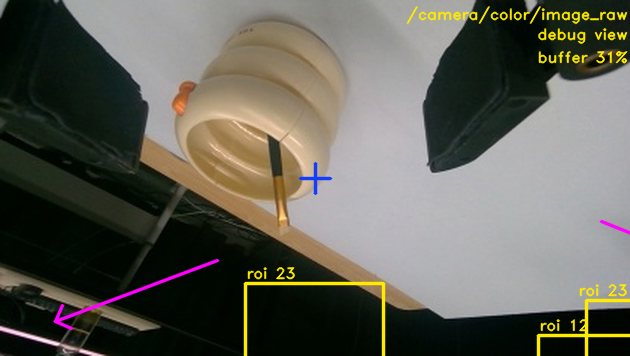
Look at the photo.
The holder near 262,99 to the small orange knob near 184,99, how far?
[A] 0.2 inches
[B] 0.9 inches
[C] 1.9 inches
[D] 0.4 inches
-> [C]
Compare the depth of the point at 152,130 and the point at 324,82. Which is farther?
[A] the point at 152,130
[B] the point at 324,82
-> [A]
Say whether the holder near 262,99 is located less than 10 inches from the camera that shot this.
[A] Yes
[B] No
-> [A]
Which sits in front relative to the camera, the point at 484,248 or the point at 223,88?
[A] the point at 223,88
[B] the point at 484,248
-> [A]
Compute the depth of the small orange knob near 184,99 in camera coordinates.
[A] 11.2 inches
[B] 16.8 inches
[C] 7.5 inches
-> [C]
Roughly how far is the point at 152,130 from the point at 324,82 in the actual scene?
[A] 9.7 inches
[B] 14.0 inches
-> [A]
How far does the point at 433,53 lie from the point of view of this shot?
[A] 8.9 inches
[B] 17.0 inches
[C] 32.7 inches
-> [A]
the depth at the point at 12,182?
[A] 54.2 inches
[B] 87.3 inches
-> [A]
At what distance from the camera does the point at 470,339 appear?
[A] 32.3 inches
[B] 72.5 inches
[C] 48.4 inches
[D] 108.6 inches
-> [C]
